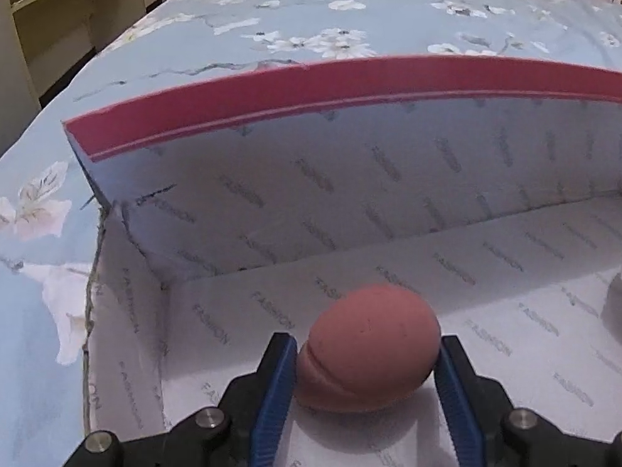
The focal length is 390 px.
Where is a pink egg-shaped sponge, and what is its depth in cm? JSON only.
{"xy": [378, 344], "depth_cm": 10.3}
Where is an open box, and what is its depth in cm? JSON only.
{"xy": [503, 269], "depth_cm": 16.9}
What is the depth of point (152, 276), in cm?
14.3
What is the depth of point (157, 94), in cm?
8.7
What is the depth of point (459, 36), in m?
0.389
